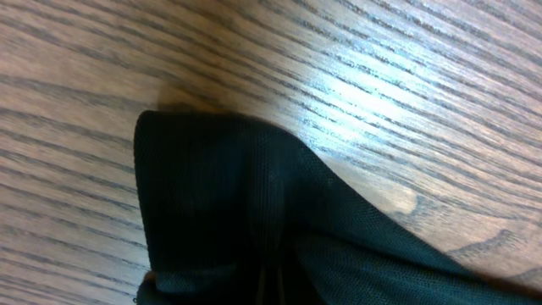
What's the distance to the spot at pixel column 420, row 113 from the camera position (centimeters)? Digits only. -> 8.7
how far is the spot at pixel column 362, row 20 from the spot at pixel column 528, row 39 in real life
(Unit: centimeters) Digits only. -> 5.1
How far is it from the spot at pixel column 420, row 113 over to the spot at pixel column 472, row 48 (centimeters)? Digits only. -> 2.4
Tell me the distance from the viewpoint to the spot at pixel column 96, row 33. (Unit: centimeters) Digits only. -> 7.8
what depth is the spot at pixel column 362, row 20 at
(Unit: centimeters) Digits only. -> 7.9
